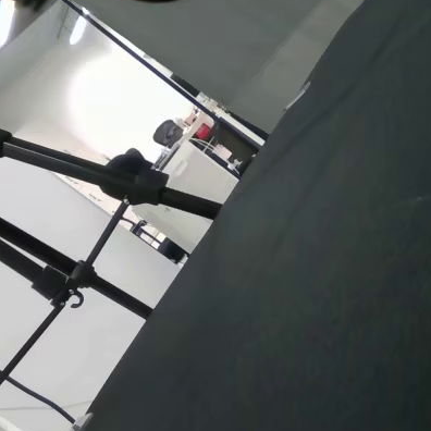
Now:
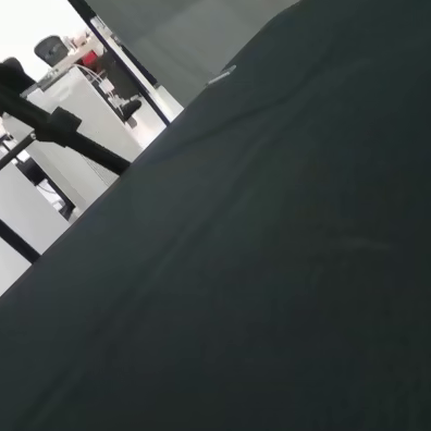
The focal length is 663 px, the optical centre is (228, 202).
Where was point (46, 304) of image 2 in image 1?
[150, 359]
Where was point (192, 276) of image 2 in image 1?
[267, 291]
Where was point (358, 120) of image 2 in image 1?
[420, 77]
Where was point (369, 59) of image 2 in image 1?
[428, 17]
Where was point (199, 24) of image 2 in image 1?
[290, 66]
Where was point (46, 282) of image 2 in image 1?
[151, 338]
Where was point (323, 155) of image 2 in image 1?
[387, 125]
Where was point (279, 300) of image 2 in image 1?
[346, 288]
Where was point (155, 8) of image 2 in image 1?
[244, 64]
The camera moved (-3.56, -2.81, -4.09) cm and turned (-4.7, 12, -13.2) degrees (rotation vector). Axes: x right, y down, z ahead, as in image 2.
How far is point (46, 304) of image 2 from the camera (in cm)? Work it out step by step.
Same point in image 1: (150, 359)
Lens distortion: small
Corrected for the turn = (150, 359) rotated by (4.7, -12, 13.2) degrees = (-23, 271)
Parallax in x = -23 − 46 = -69 px
Pixels from centre = -23 − 228 = -251 px
Depth = (focal length × move right − pixels from centre × move ahead) ÷ parallax = (663 × (-3.56) − (-251) × (-4.09)) ÷ (-69) = (-2360.28 − 1026.59) ÷ (-69) = -3386.87 ÷ (-69) = 49.1 cm
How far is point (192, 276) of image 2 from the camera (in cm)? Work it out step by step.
Same point in image 1: (267, 291)
Lens distortion: small
Corrected for the turn = (267, 291) rotated by (4.7, -12, 13.2) degrees = (113, 228)
Parallax in x = 113 − 192 = -79 px
Pixels from centre = 113 − 228 = -115 px
Depth = (focal length × move right − pixels from centre × move ahead) ÷ parallax = (663 × (-3.56) − (-115) × (-4.09)) ÷ (-79) = (-2360.28 − 470.35) ÷ (-79) = -2830.63 ÷ (-79) = 35.8 cm
